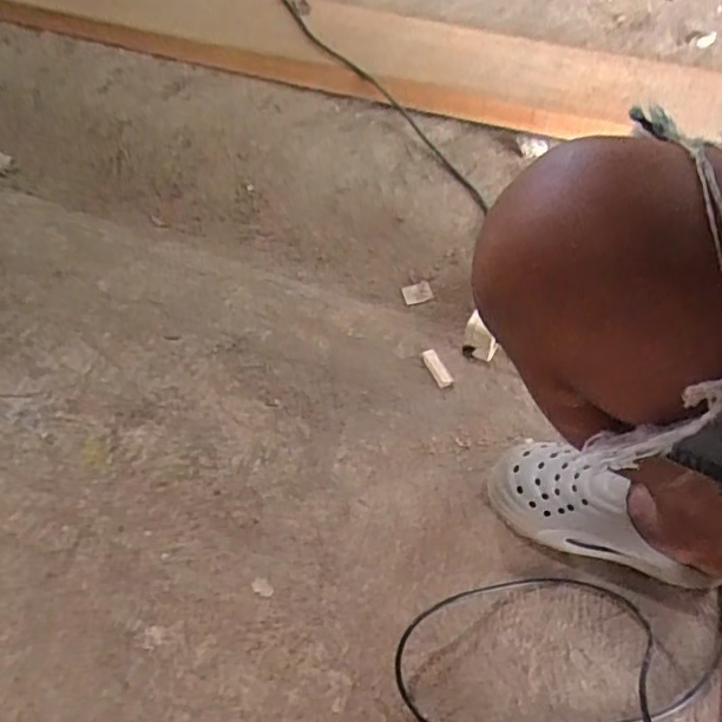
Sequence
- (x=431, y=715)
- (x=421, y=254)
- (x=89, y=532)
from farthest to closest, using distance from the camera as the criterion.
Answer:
(x=421, y=254) > (x=89, y=532) > (x=431, y=715)

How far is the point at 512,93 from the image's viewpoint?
1.25m

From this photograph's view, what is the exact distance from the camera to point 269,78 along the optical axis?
1402mm

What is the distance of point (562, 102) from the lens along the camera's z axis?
4.046 ft

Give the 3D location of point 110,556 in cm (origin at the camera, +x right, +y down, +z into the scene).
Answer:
(-27.4, 21.7, 77.9)

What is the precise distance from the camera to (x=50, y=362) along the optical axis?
0.98 metres

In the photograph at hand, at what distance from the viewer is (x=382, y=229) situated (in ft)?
3.84

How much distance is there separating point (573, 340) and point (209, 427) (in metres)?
0.60

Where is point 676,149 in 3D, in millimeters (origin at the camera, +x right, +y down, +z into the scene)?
(172, -115, 371)

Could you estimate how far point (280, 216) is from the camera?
1.19 metres

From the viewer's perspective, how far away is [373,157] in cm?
126.3

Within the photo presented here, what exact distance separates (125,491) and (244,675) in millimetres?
275

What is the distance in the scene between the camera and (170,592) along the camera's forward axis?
744 mm

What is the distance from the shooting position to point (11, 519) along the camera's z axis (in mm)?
821

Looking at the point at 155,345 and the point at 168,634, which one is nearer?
the point at 168,634

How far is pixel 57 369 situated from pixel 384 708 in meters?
0.62

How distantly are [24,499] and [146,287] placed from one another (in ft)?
1.21

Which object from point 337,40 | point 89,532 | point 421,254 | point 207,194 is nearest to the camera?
point 89,532

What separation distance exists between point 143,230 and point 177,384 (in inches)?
14.22

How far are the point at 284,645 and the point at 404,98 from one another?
3.320 ft

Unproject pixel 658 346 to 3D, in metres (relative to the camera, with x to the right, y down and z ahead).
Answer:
(0.165, -0.009, 0.368)

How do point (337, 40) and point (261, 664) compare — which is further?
point (337, 40)
